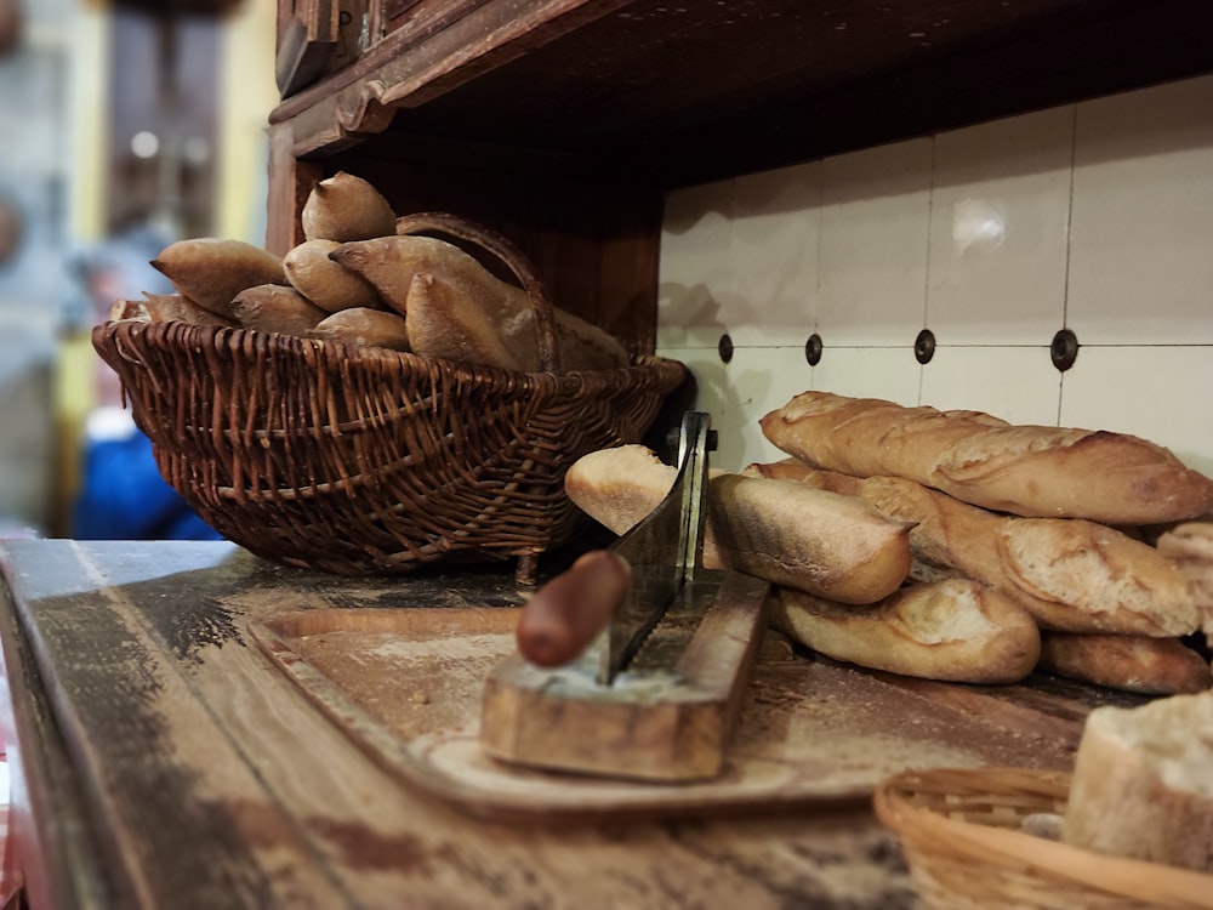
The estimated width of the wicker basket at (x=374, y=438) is 40 centimeters.
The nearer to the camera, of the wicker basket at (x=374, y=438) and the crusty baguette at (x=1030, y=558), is the crusty baguette.
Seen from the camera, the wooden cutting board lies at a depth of 93 centimeters.
